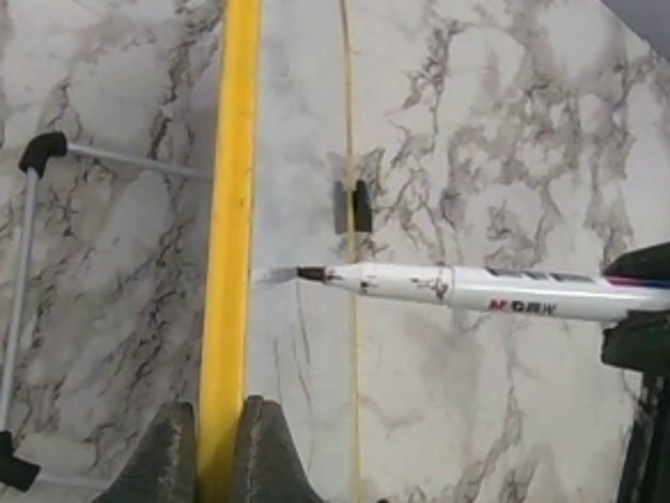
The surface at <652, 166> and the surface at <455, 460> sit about 0.32 meters from each other.
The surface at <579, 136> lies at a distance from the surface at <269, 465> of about 0.59 meters.
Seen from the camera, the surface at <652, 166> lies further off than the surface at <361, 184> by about 0.18 meters.
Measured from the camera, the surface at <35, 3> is 0.47 meters away.
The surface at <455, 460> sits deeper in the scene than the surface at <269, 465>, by 0.37 meters.
